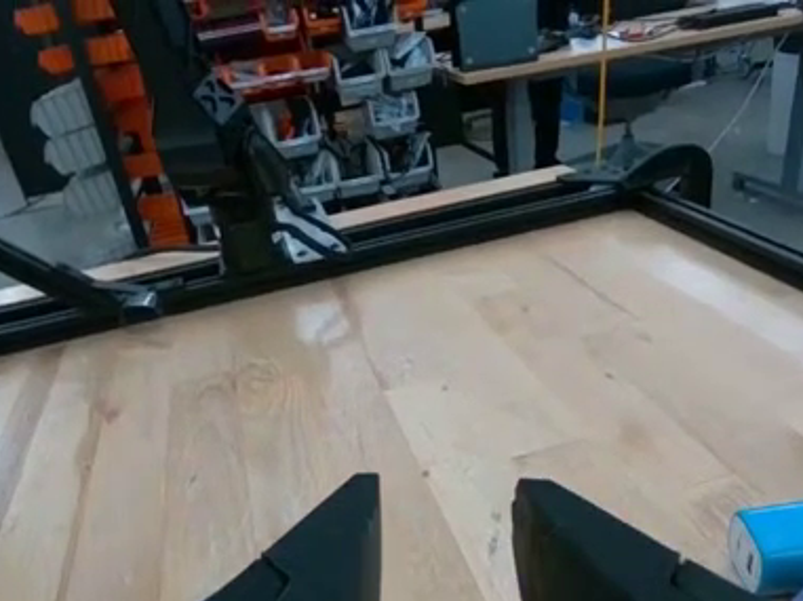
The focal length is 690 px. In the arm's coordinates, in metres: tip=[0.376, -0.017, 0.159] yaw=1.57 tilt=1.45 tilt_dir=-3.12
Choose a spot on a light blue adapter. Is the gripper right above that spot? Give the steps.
Light blue adapter: pixel (787, 543)
Where the gripper would land: below the picture
Offset right in the picture ≈ 0.123 m
Offset up in the picture ≈ 0.112 m
Picture right, in the arm's axes = (cos(yaw), sin(yaw)) = (cos(1.57), sin(1.57)) = (0.001, 1.000)
Picture up, in the arm's axes = (-sin(yaw), cos(yaw)) = (-1.000, 0.001)
Move = offset right × picture right + offset up × picture up = 0.123 × (0.001, 1.000) + 0.112 × (-1.000, 0.001) = (-0.112, 0.123) m
Goal = tip + move = (0.376, -0.017) + (-0.112, 0.123) = (0.264, 0.106) m
Distance to move = √((-0.112)² + 0.123²) = 0.166 m
Lined up (within 0.02 m)? 0.166 ≥ 0.02, so no
